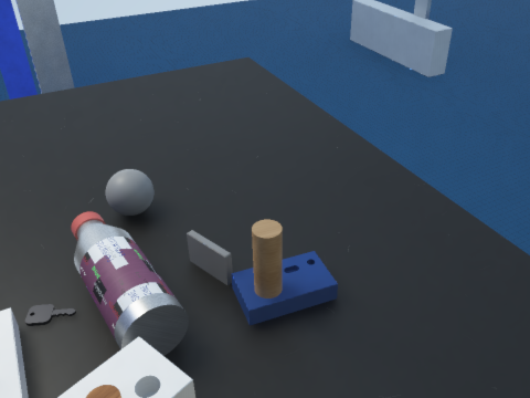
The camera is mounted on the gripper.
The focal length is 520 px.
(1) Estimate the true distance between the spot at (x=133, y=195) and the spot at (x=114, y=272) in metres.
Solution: 0.137 metres.
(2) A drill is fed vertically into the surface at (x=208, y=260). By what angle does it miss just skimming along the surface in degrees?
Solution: 0°.
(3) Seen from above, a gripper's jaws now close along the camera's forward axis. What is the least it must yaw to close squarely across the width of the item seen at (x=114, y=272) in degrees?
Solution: 56°.
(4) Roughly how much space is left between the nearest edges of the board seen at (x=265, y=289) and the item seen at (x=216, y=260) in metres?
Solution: 0.004 metres.
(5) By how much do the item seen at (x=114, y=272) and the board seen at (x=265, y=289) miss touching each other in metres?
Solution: 0.049 metres.
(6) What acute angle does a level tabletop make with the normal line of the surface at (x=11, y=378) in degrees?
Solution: 90°.
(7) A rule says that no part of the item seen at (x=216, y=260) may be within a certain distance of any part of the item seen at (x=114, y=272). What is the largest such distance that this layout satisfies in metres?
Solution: 0.043 metres.
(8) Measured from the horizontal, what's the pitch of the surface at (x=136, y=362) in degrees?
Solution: 0°.
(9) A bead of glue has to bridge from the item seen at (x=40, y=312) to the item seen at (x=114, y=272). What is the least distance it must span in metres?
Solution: 0.020 metres.
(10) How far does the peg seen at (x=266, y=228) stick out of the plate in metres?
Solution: 0.065 metres.
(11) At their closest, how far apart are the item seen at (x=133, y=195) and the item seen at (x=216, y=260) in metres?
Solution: 0.086 metres.
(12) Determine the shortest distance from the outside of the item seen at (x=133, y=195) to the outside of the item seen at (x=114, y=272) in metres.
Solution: 0.028 metres.
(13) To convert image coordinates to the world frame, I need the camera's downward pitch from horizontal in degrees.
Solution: 35°.
